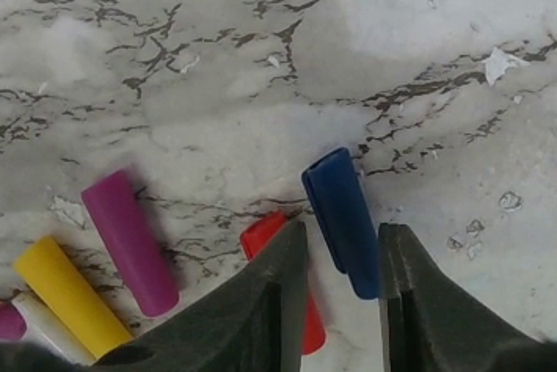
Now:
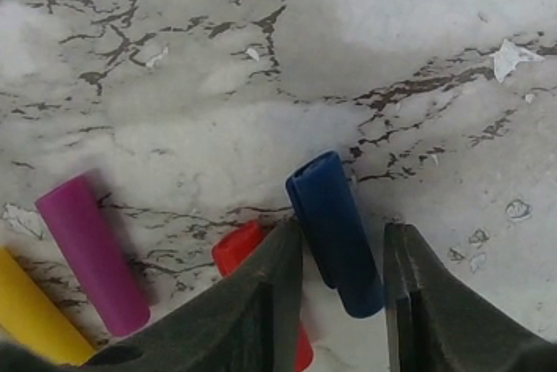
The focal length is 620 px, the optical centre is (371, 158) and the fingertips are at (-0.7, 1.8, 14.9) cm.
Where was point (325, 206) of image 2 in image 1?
[336, 198]
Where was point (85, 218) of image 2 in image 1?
[123, 210]
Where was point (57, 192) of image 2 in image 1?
[99, 185]
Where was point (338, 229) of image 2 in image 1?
[348, 217]
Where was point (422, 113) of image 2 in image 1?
[423, 113]
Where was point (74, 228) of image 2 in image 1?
[113, 218]
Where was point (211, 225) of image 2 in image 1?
[234, 215]
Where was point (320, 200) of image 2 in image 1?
[332, 192]
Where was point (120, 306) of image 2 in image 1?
[152, 291]
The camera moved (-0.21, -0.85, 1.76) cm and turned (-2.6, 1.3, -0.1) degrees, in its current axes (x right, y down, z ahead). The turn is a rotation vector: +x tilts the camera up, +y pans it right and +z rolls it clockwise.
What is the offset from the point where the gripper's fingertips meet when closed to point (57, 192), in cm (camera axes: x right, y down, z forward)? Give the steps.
Same point in image 1: (99, 185)
Lens distortion: small
Corrected for the turn = (99, 185) rotated by (2.6, -1.3, 0.1) degrees = (82, 156)
Disparity in y = 156 − 192 = -36 px
Pixels from centre = 156 − 158 = -2 px
Depth = (focal length × move down − pixels from centre × move ahead) / disparity = (620 × (-0.85) − (-2) × 1.76) / (-36) = (-527 − (-3.52)) / (-36) = -523.48 / (-36) = 14.5 cm
Right of the camera = (x − centre x) × depth / focal length = (57 − 371) × 14.5 / 620 = -7.3 cm
Down from the camera = (y − centre y) × depth / focal length = (192 − 158) × 14.5 / 620 = 0.8 cm
From the fingertips = (right, down, depth) − fingertips = (-7.3, 0.8, 14.5) − (-0.7, 1.8, 14.9) = (-6.6, -1.0, -0.4) cm
Is that point where the fingertips would close? no
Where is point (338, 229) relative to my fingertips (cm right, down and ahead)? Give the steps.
Same point in image 1: (348, 217)
Lens distortion: small
Corrected for the turn = (348, 217) rotated by (2.6, -1.3, 0.1) degrees = (334, 189)
Disparity in y = 189 − 229 = -40 px
Pixels from centre = 189 − 158 = 31 px
Depth = (focal length × move down − pixels from centre × move ahead) / disparity = (620 × (-0.85) − 31 × 1.76) / (-40) = (-527 − 54.56) / (-40) = -581.56 / (-40) = 14.5 cm
Right of the camera = (x − centre x) × depth / focal length = (338 − 371) × 14.5 / 620 = -0.8 cm
Down from the camera = (y − centre y) × depth / focal length = (229 − 158) × 14.5 / 620 = 1.7 cm
From the fingertips = (right, down, depth) − fingertips = (-0.8, 1.7, 14.5) − (-0.7, 1.8, 14.9) = (-0.1, -0.1, -0.4) cm
Is that point where the fingertips would close? yes
